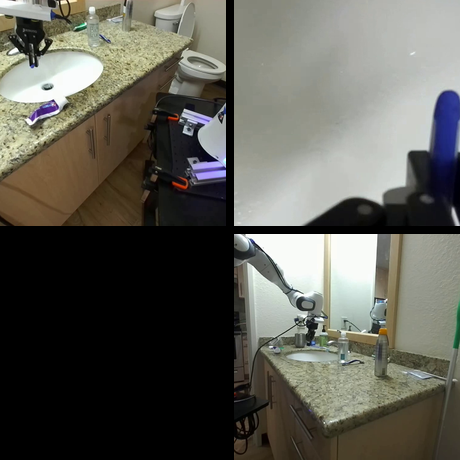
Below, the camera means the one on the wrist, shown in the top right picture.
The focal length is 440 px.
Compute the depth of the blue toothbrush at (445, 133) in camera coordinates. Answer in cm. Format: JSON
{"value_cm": 15.1}

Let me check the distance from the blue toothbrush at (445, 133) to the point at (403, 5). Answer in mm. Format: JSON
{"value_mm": 111}

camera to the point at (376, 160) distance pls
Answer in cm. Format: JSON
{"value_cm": 26.3}

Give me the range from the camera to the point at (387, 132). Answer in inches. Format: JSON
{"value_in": 10.2}

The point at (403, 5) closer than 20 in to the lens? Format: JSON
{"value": true}

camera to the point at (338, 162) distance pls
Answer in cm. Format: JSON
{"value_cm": 26.3}

